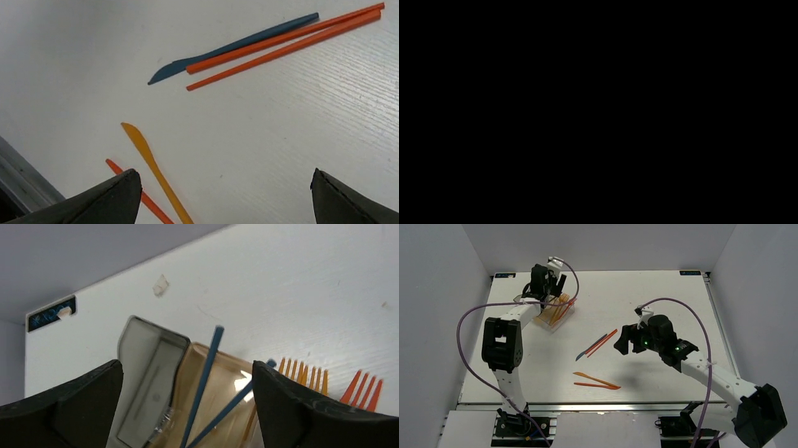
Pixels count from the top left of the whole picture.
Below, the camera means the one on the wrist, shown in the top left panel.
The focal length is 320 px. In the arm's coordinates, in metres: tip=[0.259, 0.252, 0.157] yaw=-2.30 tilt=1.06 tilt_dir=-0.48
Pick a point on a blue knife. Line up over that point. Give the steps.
Blue knife: pixel (231, 48)
Going straight down, the gripper lands at: (296, 179)
Offset right in the image ≈ -0.061 m
Offset up in the image ≈ 0.127 m
Image right, in the arm's axes = (cos(yaw), sin(yaw)) = (cos(-2.30), sin(-2.30)) = (-0.666, -0.746)
Image up, in the arm's axes = (-sin(yaw), cos(yaw)) = (0.746, -0.666)
Move = offset right × image right + offset up × image up = -0.061 × (-0.666, -0.746) + 0.127 × (0.746, -0.666) = (0.135, -0.039) m
Goal = tip + move = (0.259, 0.252) + (0.135, -0.039) = (0.394, 0.213) m
Length of the move = √(0.135² + (-0.039)²) = 0.141 m
Lined up already (within 0.02 m)? 0.141 ≥ 0.02, so no
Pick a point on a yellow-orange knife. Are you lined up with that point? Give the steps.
Yellow-orange knife: pixel (166, 196)
Going straight down, the gripper lands at: (296, 179)
Offset right in the image ≈ -0.135 m
Offset up in the image ≈ -0.017 m
Image right, in the arm's axes = (cos(yaw), sin(yaw)) = (cos(-2.30), sin(-2.30)) = (-0.666, -0.746)
Image up, in the arm's axes = (-sin(yaw), cos(yaw)) = (0.746, -0.666)
Move = offset right × image right + offset up × image up = -0.135 × (-0.666, -0.746) + (-0.017) × (0.746, -0.666) = (0.077, 0.112) m
Goal = tip + move = (0.259, 0.252) + (0.077, 0.112) = (0.336, 0.364) m
Length of the move = √(0.077² + 0.112²) = 0.136 m
Lined up (within 0.02 m)? 0.136 ≥ 0.02, so no
